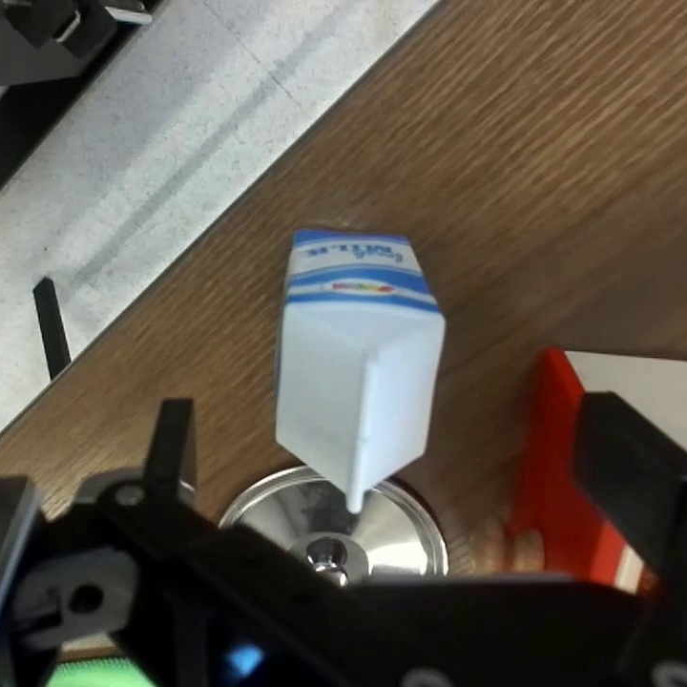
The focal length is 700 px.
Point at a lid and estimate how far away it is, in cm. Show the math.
Position in the image: (382, 542)
Edge pixels: (228, 509), (444, 548)
Size in the image = √((444 − 228)² + (548 − 509)²) = 219 px
Physical size ≈ 9.1 cm
Distance from the camera = focal length × physical size ÷ size in the image = 700 × 9.1 ÷ 219 = 29.1 cm
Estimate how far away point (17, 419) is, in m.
0.284
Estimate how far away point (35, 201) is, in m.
1.019
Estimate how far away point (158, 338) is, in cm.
26.4
